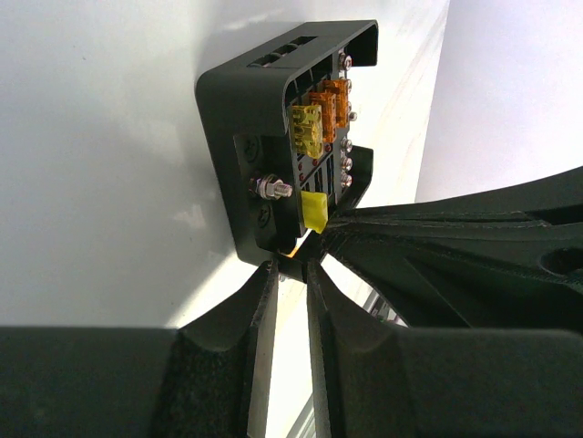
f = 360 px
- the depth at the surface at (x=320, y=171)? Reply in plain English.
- The photo places the surface at (x=320, y=171) at a depth of 15.5 cm.
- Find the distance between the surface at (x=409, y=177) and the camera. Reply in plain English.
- The depth of the surface at (x=409, y=177) is 52.9 cm.
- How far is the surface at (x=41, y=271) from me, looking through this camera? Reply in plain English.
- The range from the camera to the surface at (x=41, y=271) is 8.4 cm.
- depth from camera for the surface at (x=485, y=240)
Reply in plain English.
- The photo places the surface at (x=485, y=240) at a depth of 10.4 cm.
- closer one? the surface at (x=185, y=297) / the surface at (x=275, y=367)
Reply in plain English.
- Looking at the surface at (x=185, y=297) and the surface at (x=275, y=367), what sits nearer the lens is the surface at (x=185, y=297).
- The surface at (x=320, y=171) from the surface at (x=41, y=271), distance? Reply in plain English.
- The segment joining the surface at (x=320, y=171) and the surface at (x=41, y=271) has a length of 10.7 cm.
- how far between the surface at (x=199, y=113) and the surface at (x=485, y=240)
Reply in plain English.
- distance from the surface at (x=199, y=113) to the surface at (x=485, y=240) is roughly 9.8 cm
